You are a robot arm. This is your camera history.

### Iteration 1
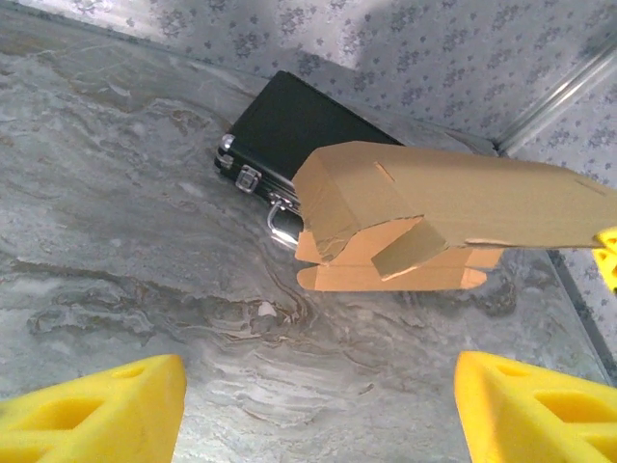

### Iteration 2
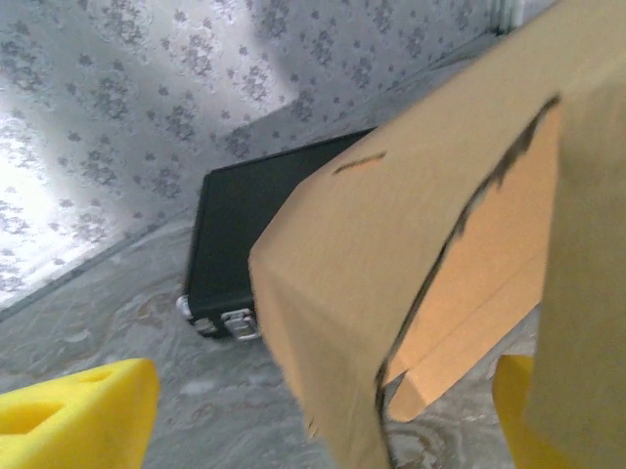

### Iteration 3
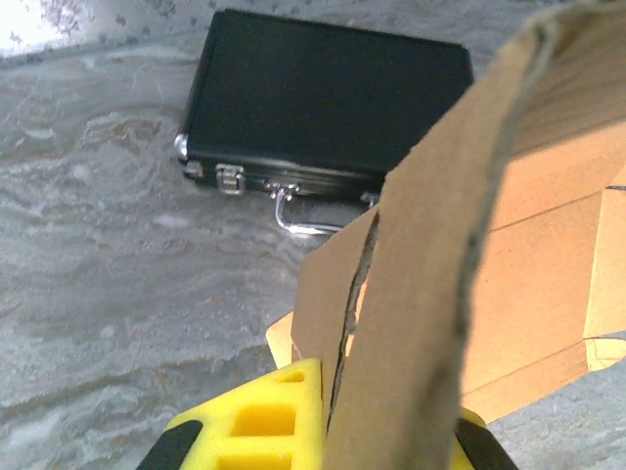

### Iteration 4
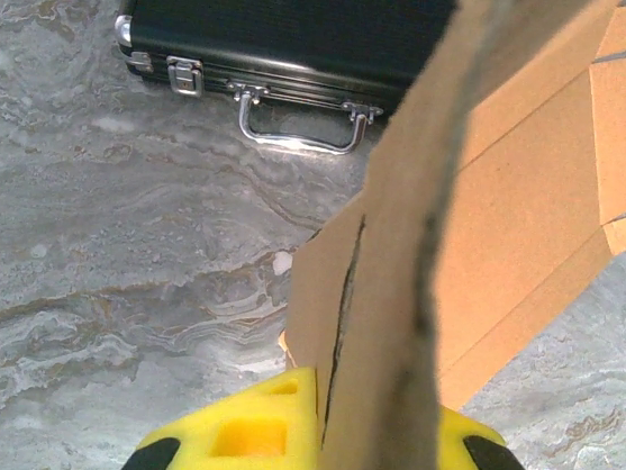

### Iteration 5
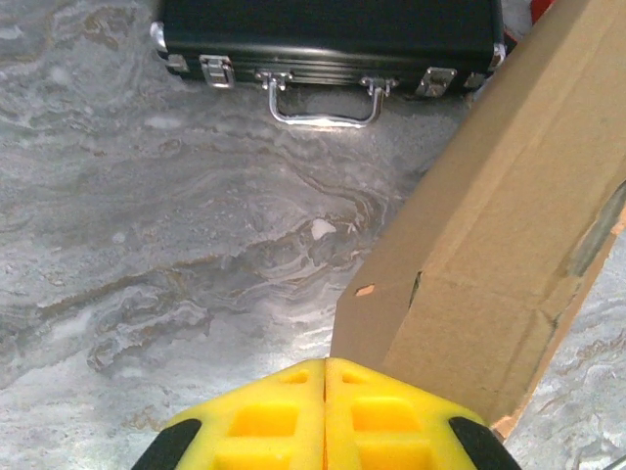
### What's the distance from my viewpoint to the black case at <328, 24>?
Approx. 0.316 metres.

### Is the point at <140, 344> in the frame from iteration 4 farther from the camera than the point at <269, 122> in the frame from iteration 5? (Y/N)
N.

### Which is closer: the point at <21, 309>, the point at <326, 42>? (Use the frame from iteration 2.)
The point at <21, 309>.

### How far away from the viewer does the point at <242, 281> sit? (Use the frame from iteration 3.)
Approx. 0.356 metres.

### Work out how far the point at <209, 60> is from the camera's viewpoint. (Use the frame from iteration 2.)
Approx. 0.483 metres.

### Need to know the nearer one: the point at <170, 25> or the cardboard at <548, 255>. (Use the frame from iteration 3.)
The cardboard at <548, 255>.

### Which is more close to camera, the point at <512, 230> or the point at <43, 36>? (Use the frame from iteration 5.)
The point at <512, 230>.

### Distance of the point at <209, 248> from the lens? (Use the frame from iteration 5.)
Approx. 0.339 metres.

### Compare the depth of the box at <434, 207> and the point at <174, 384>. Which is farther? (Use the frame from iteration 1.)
The box at <434, 207>.

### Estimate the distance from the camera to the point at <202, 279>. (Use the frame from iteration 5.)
Approx. 0.334 metres.

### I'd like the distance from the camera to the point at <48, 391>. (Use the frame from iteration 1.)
Approx. 0.071 metres.

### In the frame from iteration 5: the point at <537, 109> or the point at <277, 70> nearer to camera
The point at <537, 109>.

